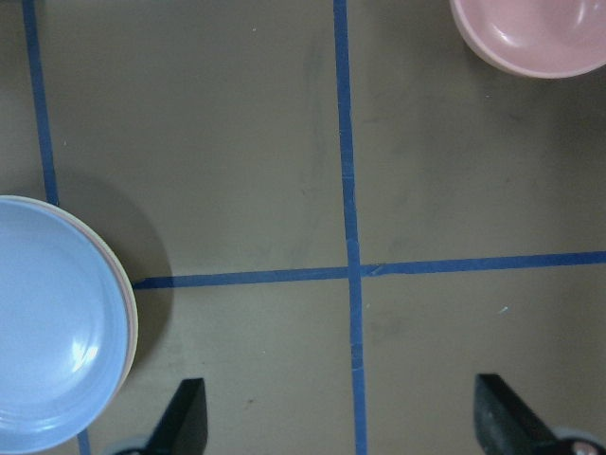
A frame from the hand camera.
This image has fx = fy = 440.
distance camera to pixel x=352, y=340: 36.5 cm.
more distant of pixel x=521, y=43 / pixel x=212, y=411: Pixel x=212, y=411.
distance from camera to pixel x=62, y=48: 34.7 cm.
depth at pixel x=100, y=146: 35.6 cm.
pixel x=302, y=58 depth value: 34.1 cm.
